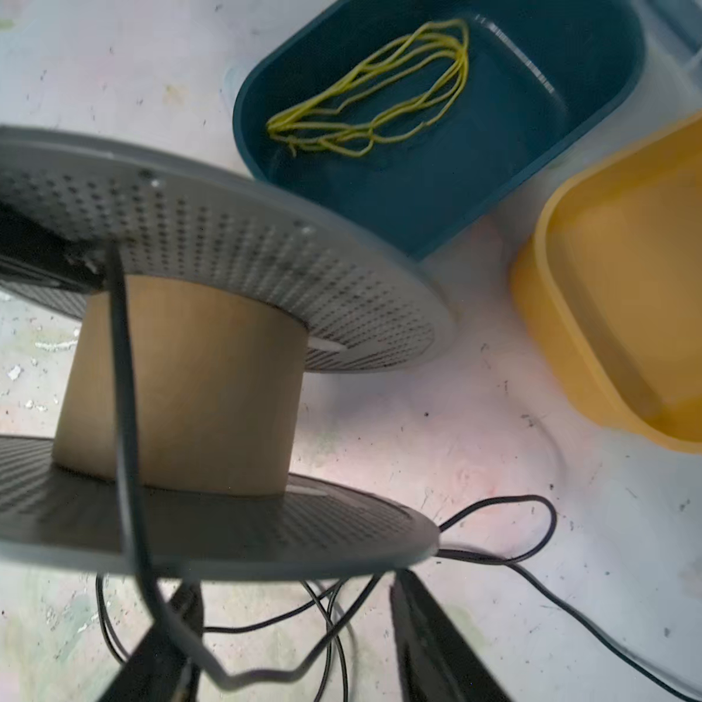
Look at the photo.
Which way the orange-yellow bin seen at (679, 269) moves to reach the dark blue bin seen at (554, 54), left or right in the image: left.
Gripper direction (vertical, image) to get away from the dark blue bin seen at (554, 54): down.
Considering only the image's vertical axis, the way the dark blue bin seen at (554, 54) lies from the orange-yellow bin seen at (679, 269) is up.
